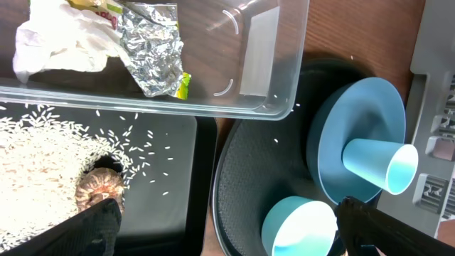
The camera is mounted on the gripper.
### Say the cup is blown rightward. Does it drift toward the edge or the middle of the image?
the edge

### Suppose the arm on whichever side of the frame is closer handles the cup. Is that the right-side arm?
yes

